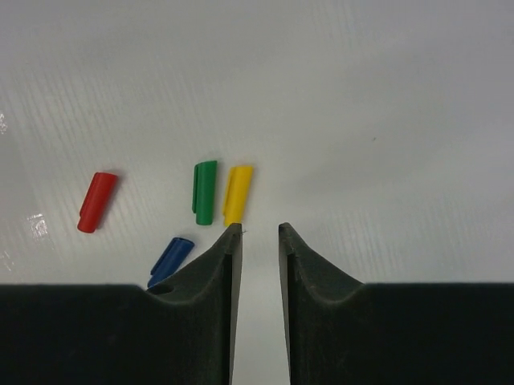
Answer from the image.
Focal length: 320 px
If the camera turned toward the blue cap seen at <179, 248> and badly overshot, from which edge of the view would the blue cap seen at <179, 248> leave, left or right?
Right

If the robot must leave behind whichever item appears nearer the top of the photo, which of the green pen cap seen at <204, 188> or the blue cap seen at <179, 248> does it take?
The blue cap

